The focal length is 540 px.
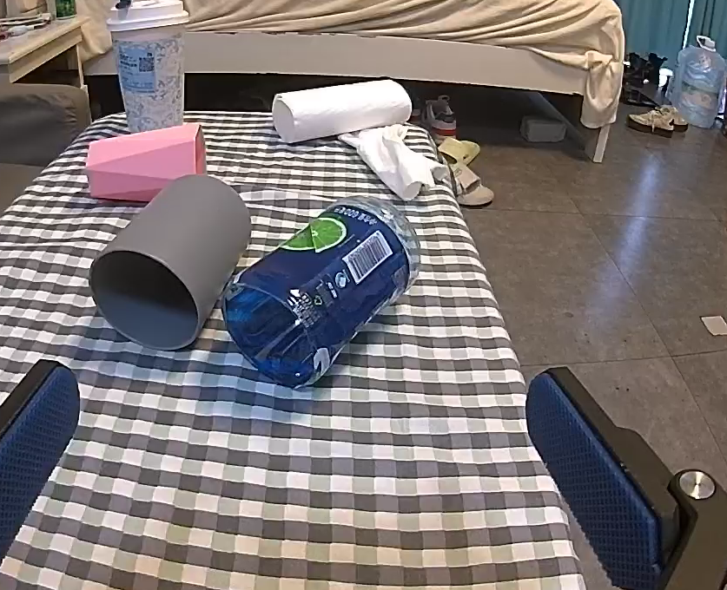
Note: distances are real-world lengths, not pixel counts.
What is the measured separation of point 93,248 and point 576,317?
104.6cm

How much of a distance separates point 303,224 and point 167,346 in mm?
163

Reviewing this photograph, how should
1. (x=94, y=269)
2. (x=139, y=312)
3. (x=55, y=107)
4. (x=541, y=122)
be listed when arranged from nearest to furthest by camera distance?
1. (x=94, y=269)
2. (x=139, y=312)
3. (x=55, y=107)
4. (x=541, y=122)

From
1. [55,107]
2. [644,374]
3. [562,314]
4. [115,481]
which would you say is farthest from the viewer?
[562,314]

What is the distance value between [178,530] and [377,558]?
0.087 meters

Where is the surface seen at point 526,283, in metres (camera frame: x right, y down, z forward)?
(0.387, -0.020, 1.231)

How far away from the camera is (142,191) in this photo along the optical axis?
1.311 feet

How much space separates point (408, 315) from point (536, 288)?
0.951 m

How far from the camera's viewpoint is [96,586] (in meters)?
0.182

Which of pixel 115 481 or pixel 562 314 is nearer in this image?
pixel 115 481

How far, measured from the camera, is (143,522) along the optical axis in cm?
21.2

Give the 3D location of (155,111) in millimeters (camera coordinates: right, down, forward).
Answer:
(-215, -187, 499)

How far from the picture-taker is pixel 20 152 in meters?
0.871

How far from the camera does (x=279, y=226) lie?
16.20 inches

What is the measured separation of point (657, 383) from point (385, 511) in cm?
97.6

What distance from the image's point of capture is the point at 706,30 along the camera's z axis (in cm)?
280.2

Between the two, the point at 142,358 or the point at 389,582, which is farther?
the point at 142,358

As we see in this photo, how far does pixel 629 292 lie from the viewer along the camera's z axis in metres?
1.226

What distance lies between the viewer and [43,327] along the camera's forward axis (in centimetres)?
29.4

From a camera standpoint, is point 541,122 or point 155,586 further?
point 541,122

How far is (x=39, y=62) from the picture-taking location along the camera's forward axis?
3.742 feet

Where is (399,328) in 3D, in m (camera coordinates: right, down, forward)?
(0.023, 0.021, 0.332)

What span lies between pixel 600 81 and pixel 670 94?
142.3 cm
